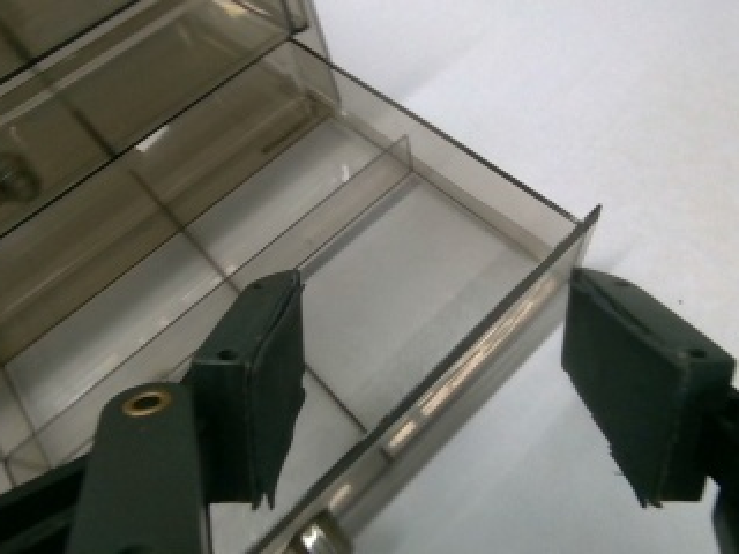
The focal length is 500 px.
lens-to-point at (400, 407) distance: 10.7 cm
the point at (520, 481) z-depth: 12.3 cm
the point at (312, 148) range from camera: 19.5 cm
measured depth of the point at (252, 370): 7.0 cm
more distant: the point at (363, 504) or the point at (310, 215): The point at (310, 215)
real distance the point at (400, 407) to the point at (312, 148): 12.1 cm
